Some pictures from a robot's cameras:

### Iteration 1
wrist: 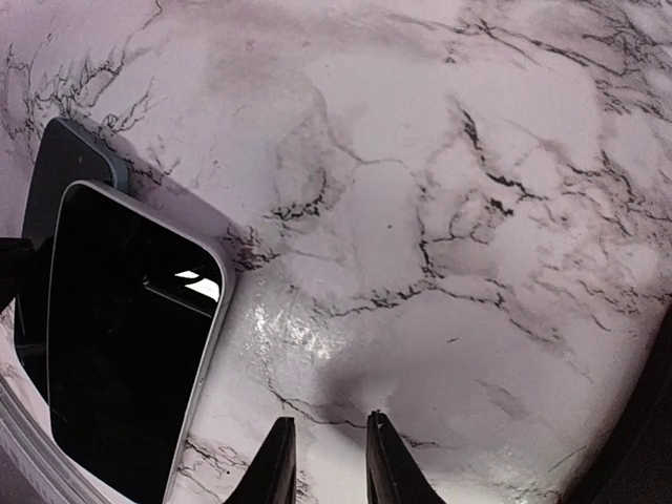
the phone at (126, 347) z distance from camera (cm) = 11

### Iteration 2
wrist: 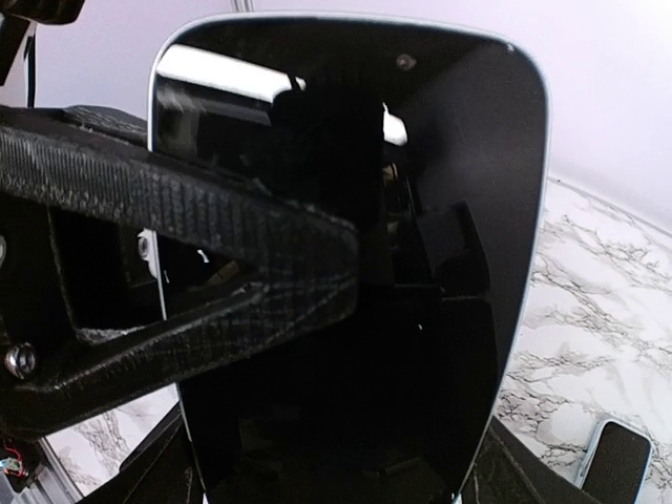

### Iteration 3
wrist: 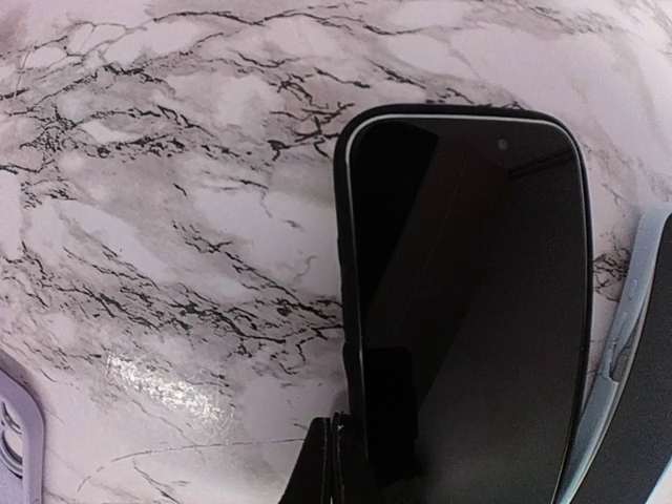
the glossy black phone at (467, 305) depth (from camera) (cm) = 10
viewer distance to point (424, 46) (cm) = 10
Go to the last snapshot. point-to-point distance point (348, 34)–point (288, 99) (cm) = 3
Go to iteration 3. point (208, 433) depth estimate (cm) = 10
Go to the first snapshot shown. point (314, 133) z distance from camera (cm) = 10
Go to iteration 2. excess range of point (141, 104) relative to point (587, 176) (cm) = 9
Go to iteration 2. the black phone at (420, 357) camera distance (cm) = 7
